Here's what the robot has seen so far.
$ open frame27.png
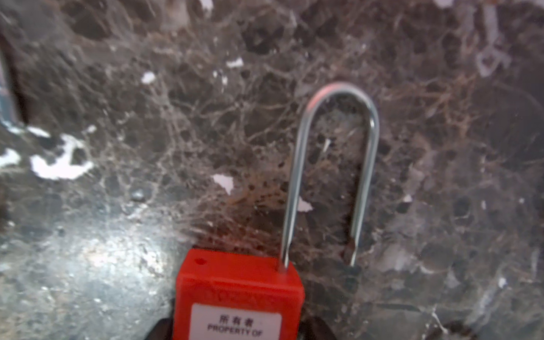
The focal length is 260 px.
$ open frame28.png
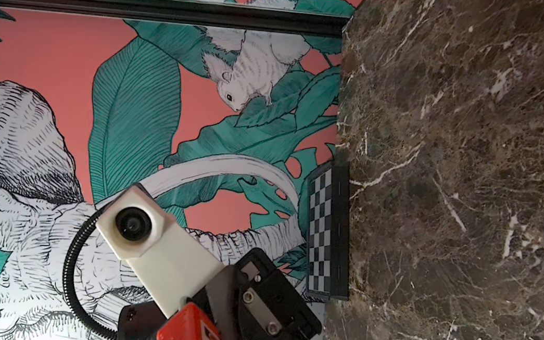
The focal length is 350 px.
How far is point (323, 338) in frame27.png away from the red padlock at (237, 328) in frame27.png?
Roughly 26 mm.
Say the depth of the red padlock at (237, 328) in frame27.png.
Roughly 72 mm.
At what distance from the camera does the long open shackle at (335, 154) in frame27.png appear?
Roughly 93 mm.
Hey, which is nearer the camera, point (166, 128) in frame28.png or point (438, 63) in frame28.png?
Point (438, 63) in frame28.png.
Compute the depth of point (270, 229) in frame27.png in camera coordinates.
Roughly 93 mm.
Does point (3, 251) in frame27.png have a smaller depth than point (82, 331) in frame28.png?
Yes.
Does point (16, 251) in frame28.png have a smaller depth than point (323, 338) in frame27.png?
No.
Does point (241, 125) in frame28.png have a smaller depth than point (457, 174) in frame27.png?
No.
